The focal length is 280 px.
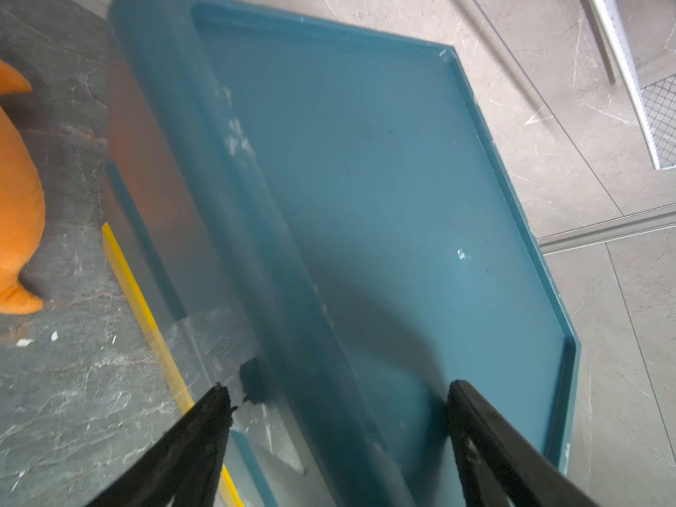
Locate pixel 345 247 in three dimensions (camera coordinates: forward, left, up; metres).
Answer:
(0.087, -0.002, 0.002)

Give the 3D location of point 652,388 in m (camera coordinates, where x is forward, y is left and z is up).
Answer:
(0.572, -0.627, -0.252)

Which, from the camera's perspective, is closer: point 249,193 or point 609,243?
point 249,193

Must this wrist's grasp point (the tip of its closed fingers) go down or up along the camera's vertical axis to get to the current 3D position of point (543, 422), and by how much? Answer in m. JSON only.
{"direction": "down", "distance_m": 0.030}

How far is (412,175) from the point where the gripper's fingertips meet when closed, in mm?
86

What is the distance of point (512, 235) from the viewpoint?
0.563 feet

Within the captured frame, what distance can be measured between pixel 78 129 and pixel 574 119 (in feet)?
1.89

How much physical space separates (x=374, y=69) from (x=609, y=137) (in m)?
0.50

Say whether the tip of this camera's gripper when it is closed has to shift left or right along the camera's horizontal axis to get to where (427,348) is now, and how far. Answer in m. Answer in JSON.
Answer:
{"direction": "right", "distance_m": 0.031}

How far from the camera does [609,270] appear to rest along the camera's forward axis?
655mm

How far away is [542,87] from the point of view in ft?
1.14

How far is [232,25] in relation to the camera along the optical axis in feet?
0.25

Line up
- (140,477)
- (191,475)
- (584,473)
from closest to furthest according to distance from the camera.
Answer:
(140,477) < (191,475) < (584,473)

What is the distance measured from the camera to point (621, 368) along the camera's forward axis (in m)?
0.61

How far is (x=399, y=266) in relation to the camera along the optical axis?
3.97 inches

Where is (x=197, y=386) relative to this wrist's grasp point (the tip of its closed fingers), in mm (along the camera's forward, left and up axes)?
(40, 67, -12)

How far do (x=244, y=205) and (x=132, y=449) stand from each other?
245 millimetres

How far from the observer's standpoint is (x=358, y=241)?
0.299 ft

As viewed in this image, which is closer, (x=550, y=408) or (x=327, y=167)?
(x=327, y=167)

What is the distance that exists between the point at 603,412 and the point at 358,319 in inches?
32.90

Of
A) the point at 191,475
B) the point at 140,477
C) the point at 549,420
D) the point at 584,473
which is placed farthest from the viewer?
the point at 584,473

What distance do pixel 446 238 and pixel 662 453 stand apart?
79.2 centimetres

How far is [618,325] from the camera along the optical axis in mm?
626

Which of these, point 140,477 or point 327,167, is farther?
point 327,167

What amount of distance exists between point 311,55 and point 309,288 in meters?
0.08

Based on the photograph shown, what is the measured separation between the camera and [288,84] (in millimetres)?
86

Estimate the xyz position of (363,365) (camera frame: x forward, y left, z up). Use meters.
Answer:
(0.082, -0.007, -0.030)
